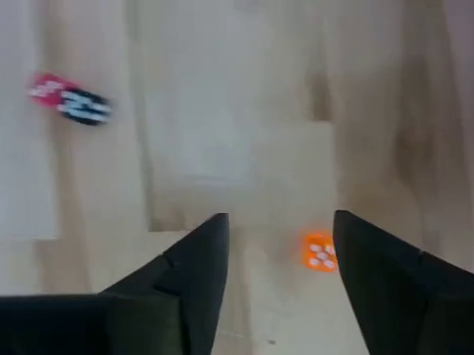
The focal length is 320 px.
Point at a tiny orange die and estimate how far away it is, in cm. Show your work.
Position in the image: (319, 250)
Opposite edges: (319, 231), (319, 270)
Apparent span = 270 - 231 = 39 px
Physical span: about 1.7 cm
Distance from the camera = focal length * physical span / apparent span = 320 * 1.7 / 39 = 13.9 cm
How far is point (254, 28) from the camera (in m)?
0.144
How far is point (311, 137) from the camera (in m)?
0.145
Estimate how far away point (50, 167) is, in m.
0.152
